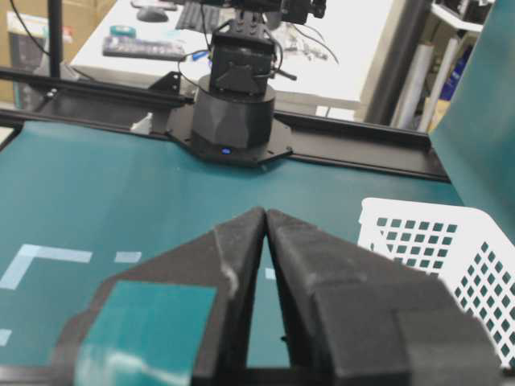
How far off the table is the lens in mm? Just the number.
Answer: 376
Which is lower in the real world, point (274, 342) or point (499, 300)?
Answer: point (274, 342)
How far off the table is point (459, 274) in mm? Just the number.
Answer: 56
